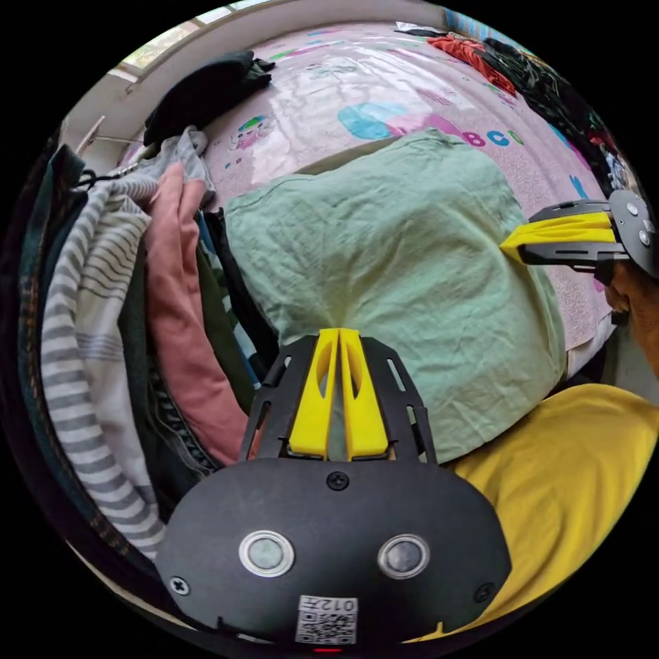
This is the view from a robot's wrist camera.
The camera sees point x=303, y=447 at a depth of 6 centimetres.
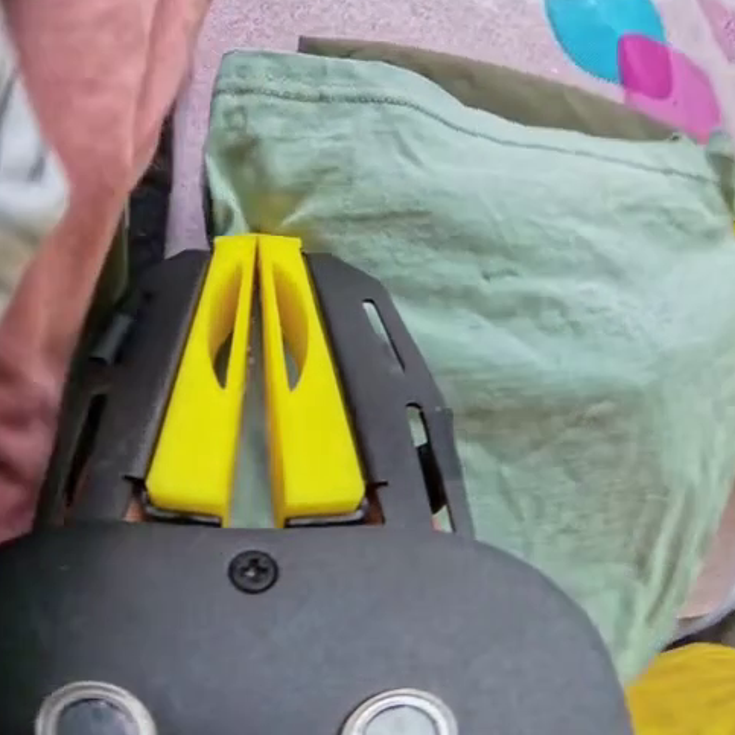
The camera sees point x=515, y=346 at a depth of 16 centimetres.
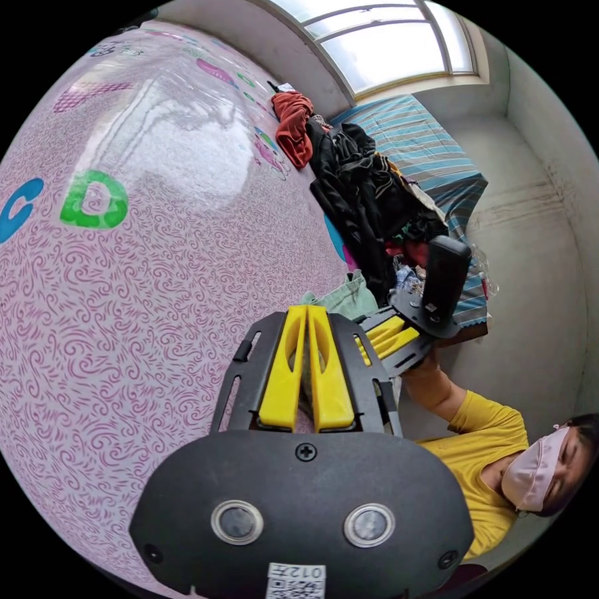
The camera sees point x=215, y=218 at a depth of 18 centimetres.
